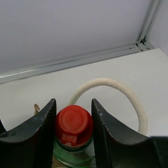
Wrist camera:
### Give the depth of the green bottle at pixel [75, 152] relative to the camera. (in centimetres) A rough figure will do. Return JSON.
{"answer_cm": 13}

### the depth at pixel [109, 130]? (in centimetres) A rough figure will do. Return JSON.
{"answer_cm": 8}

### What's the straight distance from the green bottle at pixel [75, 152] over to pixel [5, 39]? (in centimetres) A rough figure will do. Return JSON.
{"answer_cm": 45}

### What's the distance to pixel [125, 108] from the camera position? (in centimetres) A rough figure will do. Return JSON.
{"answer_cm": 46}

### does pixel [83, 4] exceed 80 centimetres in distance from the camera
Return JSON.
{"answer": false}

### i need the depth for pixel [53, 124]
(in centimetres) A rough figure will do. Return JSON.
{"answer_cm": 11}

